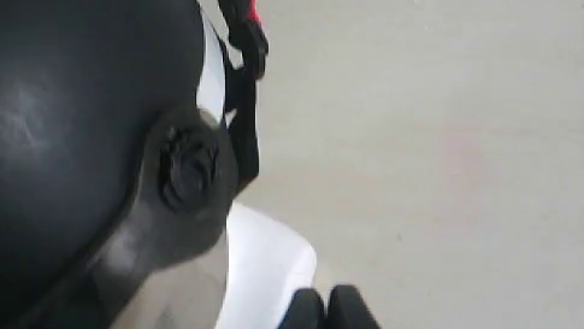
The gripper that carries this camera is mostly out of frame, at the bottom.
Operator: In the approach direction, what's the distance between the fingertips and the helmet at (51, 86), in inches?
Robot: Around 3.0 inches forward.
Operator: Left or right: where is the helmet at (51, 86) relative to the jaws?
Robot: Easy: left.
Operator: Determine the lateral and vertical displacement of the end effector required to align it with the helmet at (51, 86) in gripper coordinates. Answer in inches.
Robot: It's 3.2 inches left and 1.3 inches up.
